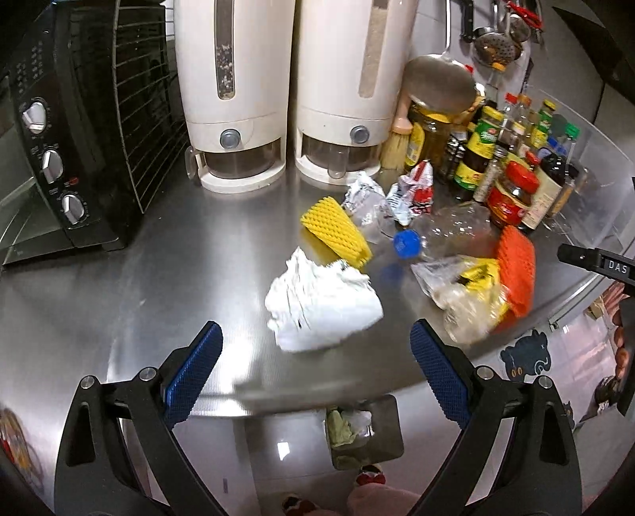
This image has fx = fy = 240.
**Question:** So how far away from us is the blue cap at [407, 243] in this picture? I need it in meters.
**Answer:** approximately 0.251 m

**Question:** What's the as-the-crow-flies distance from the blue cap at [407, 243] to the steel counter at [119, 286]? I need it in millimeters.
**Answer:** approximately 346 mm

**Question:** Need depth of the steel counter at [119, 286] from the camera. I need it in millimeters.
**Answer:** approximately 226 mm

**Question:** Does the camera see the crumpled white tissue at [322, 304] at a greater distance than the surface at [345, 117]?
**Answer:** nope

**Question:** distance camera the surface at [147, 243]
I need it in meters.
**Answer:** approximately 0.273 m

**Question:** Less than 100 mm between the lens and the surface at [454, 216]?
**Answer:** nope

